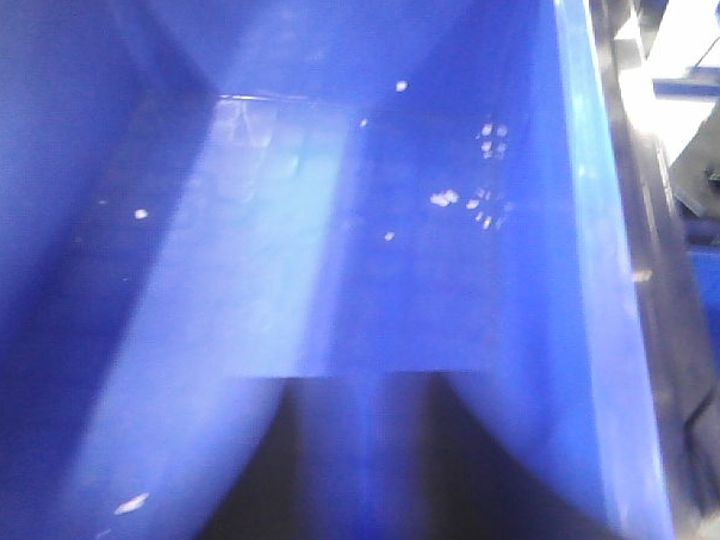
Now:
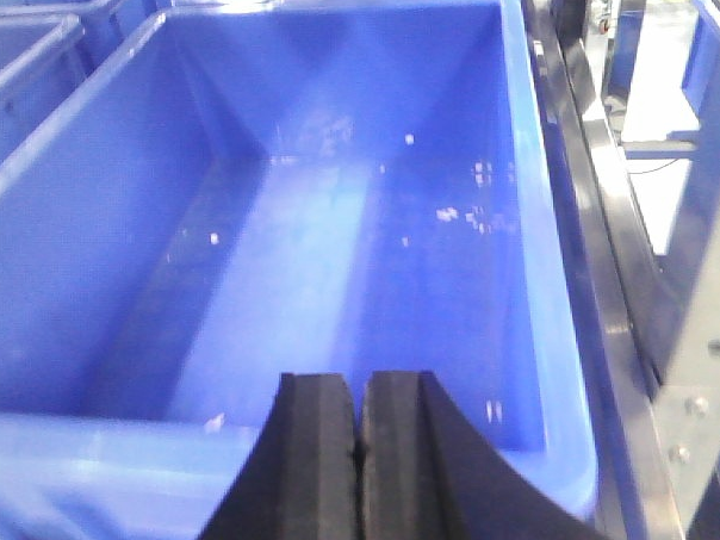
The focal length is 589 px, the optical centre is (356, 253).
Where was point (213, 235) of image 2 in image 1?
[141, 212]
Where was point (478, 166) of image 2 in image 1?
[487, 129]
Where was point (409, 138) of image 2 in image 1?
[401, 86]
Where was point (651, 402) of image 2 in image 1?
[700, 512]
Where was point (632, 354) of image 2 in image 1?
[677, 435]
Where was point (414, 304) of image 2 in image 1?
[398, 331]
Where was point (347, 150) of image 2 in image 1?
[319, 94]
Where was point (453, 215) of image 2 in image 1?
[453, 201]
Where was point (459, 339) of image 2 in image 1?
hidden
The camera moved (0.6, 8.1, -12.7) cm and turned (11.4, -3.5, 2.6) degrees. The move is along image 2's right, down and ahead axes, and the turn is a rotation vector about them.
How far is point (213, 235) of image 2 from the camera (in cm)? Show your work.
In image 1: (141, 212)
Lens distortion: small
Corrected for the turn = (141, 212) rotated by (-11.4, 3.5, -2.6) degrees = (181, 338)
Disparity in y = 338 - 235 = 103 px
Pixels from centre = 338 - 253 = 85 px
Depth = (focal length * move down - pixels from centre * move ahead) / disparity = (589 * 8.1 - 85 * (-12.7)) / 103 = (4770.9 - (-1079.5)) / 103 = 5850.4 / 103 = 56.8 cm
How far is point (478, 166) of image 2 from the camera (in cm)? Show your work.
In image 1: (487, 129)
Lens distortion: small
Corrected for the turn = (487, 129) rotated by (-11.4, 3.5, -2.6) degrees = (519, 240)
Disparity in y = 240 - 166 = 74 px
Pixels from centre = 240 - 253 = -13 px
Depth = (focal length * move down - pixels from centre * move ahead) / disparity = (589 * 8.1 - (-13) * (-12.7)) / 74 = (4770.9 - 165.1) / 74 = 4605.8 / 74 = 62.2 cm
